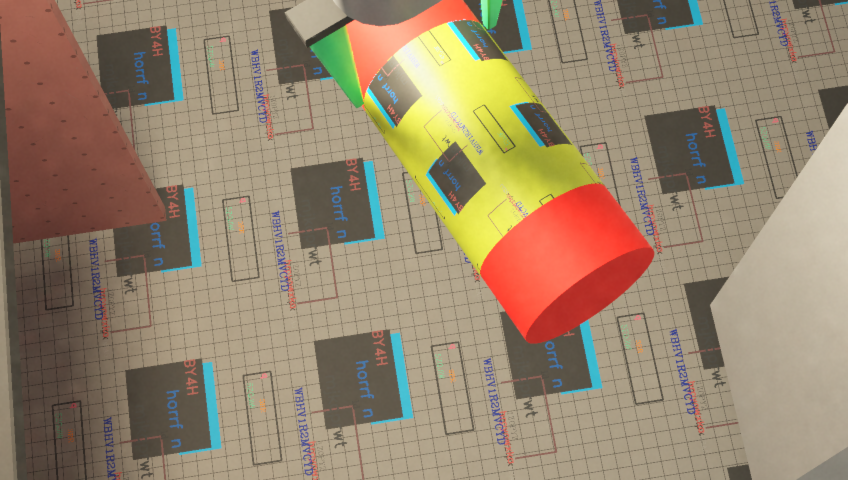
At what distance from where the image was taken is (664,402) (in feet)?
5.665

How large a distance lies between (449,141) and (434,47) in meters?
0.050

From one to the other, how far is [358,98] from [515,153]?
3.58 inches

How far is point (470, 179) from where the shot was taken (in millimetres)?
642

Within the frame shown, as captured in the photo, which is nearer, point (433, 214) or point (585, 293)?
point (585, 293)

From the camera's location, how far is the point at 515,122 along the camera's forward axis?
64.6cm

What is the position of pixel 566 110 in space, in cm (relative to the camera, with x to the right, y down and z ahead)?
(19.9, -18.1, 186.6)

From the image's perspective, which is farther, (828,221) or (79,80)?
(79,80)

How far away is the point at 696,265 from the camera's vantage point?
1.789 meters

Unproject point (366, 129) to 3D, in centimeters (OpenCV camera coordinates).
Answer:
(-8.0, -15.4, 185.8)

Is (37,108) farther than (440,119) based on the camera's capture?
Yes

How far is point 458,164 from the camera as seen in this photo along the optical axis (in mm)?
645

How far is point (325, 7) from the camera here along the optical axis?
0.597 metres

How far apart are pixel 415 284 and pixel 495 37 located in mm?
387

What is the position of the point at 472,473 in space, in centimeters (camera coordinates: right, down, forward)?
(6.2, 29.7, 169.8)

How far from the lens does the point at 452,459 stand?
1.704 metres

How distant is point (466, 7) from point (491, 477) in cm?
109.2

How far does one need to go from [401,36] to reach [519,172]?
9.5 cm

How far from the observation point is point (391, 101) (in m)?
0.668

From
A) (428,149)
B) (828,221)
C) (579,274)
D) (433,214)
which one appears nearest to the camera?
(579,274)

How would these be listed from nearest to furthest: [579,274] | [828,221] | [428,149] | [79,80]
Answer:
[579,274], [428,149], [828,221], [79,80]

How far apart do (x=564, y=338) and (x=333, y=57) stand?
1.176 m

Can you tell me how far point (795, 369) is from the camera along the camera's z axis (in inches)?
56.84
